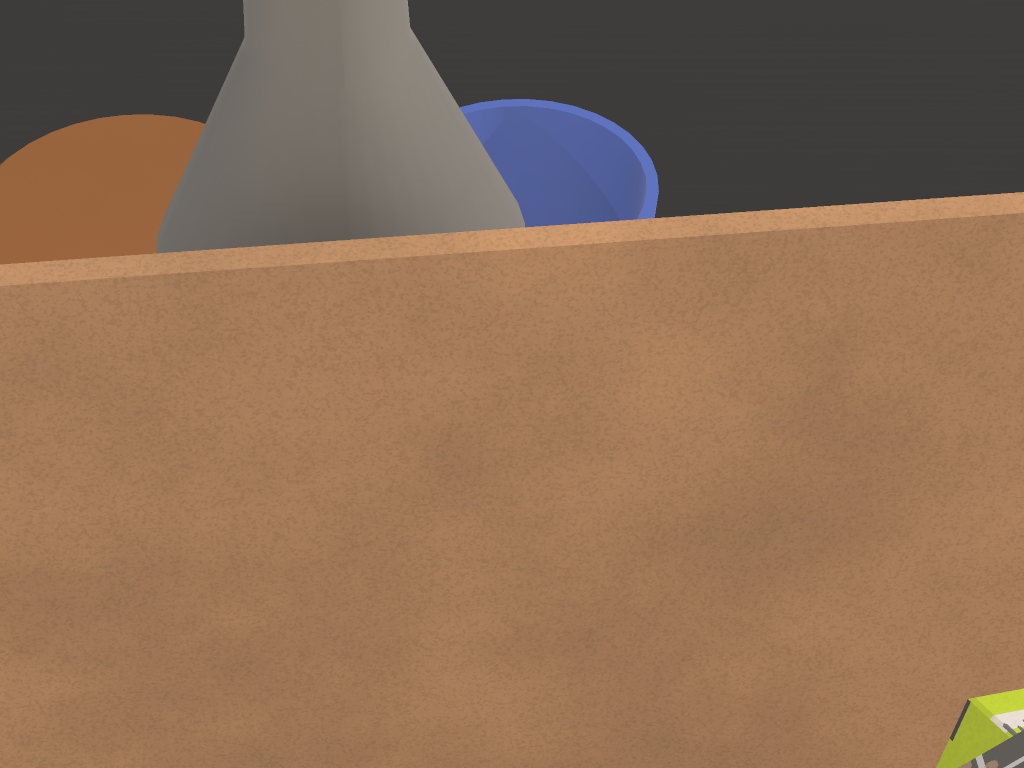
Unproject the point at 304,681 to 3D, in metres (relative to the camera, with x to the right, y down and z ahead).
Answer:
(-0.044, 0.064, 0.603)

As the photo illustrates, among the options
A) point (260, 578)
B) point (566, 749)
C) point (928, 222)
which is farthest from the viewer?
point (566, 749)

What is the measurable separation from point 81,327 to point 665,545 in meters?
0.134

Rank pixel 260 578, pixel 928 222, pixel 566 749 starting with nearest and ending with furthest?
pixel 928 222, pixel 260 578, pixel 566 749

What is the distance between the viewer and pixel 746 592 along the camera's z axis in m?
0.597

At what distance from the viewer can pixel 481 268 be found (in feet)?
1.728

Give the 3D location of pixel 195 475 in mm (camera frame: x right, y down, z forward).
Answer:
(-63, 18, 557)

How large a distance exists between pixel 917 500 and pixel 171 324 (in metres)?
0.161

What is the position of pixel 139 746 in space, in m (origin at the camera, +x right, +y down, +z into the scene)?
(-0.081, 0.079, 0.612)

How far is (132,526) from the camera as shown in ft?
1.854

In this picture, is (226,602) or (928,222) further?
(226,602)

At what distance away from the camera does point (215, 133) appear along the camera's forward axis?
1.808ft

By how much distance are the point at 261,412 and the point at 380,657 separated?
7.7 centimetres

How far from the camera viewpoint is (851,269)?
1.759 feet

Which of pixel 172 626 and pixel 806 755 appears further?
pixel 806 755

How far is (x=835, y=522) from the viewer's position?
58.5 centimetres

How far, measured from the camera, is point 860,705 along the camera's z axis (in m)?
0.627

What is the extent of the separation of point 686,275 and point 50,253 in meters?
0.215

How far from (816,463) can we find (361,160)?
0.113m

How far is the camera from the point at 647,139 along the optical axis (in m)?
1.161

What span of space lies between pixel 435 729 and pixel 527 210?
179 mm

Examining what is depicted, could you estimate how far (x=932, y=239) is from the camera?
533 mm

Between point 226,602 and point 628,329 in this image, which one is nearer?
point 628,329
